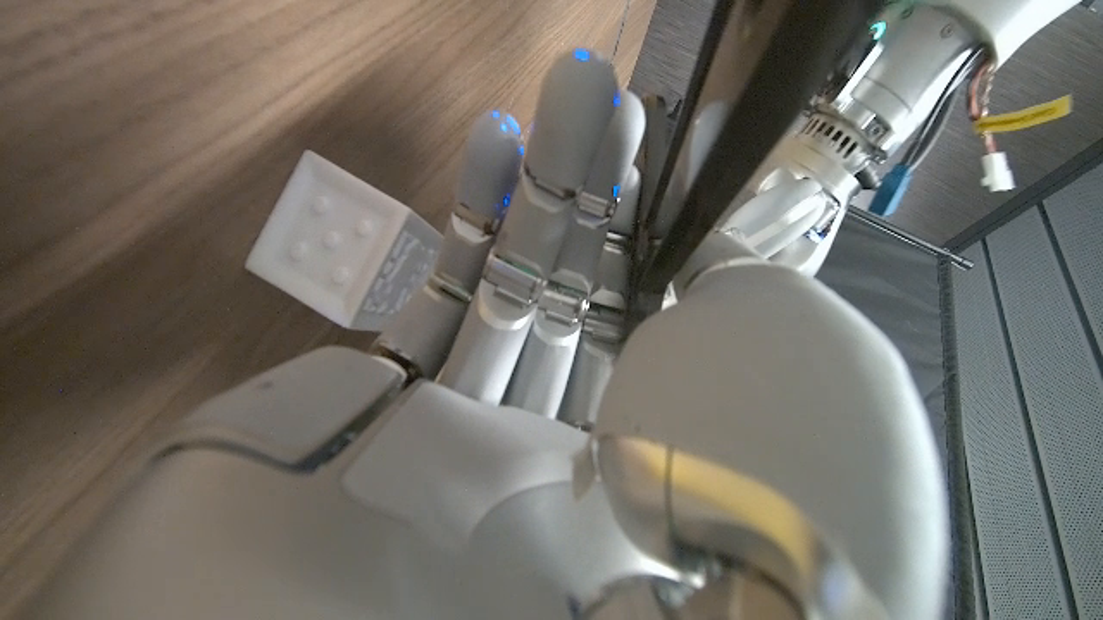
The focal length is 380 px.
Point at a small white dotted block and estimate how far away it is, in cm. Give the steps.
Pixel: (336, 259)
Edge pixels: (312, 307), (379, 191)
Size in the image = √((379 - 312)² + (307 - 191)²) = 134 px
Actual size ≈ 5.3 cm
Distance from the camera = focal length · actual size / size in the image = 380 · 5.3 / 134 = 15.0 cm
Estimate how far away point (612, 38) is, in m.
0.525
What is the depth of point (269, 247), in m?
0.160
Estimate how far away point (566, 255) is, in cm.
9.6
